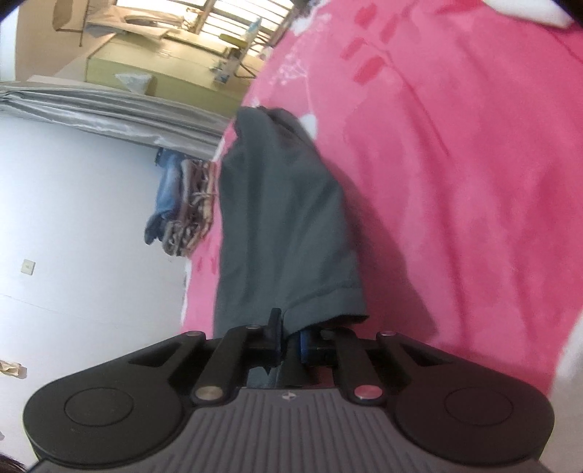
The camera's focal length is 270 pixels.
How far is the spot at (204, 29) from where the picture was taken? Don't use digits.
Answer: Two hundred twenty-one centimetres.
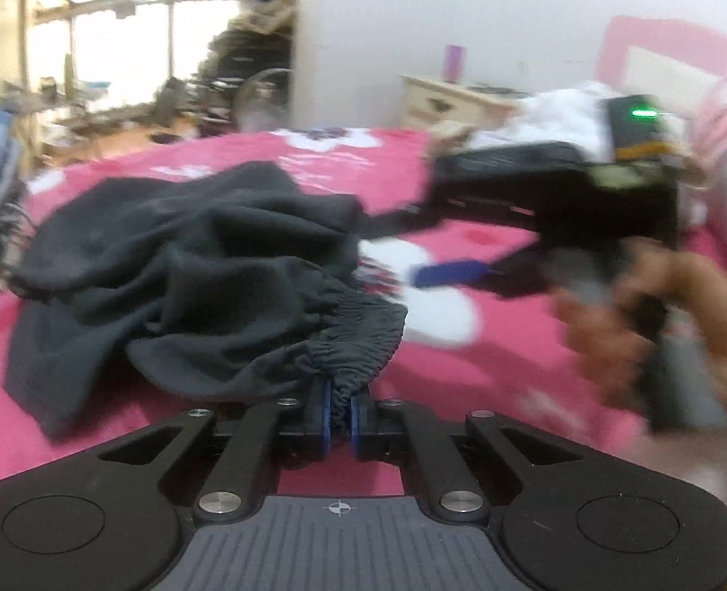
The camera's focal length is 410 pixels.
How far is the spot at (526, 200) from where the picture was taken? Don't use digits.
Answer: Eighteen centimetres.
